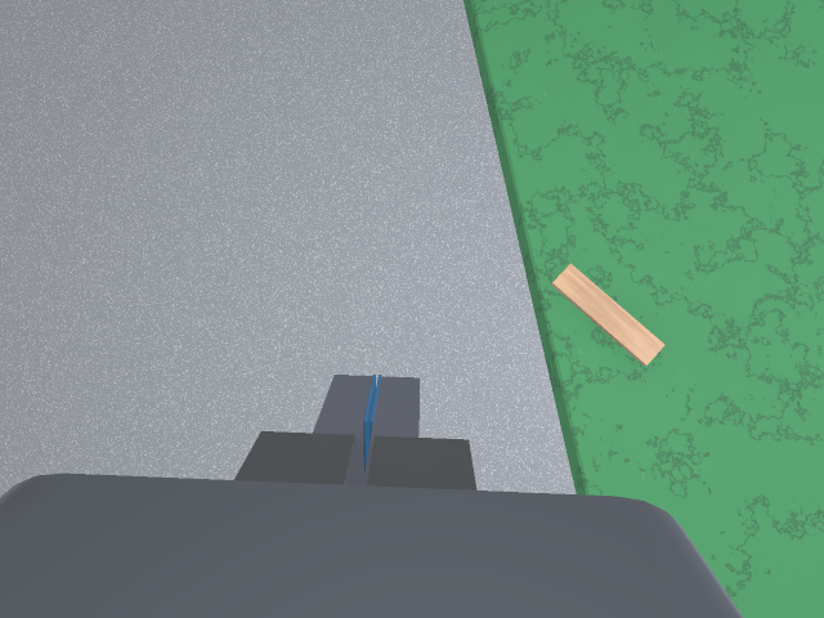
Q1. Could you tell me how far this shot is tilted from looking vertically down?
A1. 10°.

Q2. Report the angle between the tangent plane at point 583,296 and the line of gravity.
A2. 90°.

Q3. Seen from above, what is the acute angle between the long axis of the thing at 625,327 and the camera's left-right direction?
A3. 44°.

